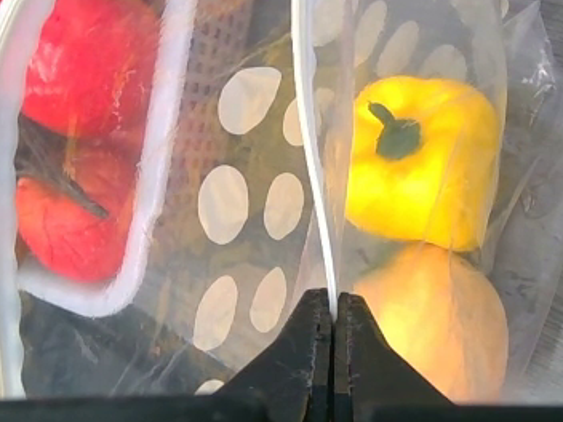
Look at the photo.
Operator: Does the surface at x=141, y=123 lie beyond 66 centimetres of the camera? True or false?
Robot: False.
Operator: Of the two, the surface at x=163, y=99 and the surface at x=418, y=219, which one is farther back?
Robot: The surface at x=163, y=99.
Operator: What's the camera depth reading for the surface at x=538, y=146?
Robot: Roughly 30.6 centimetres.
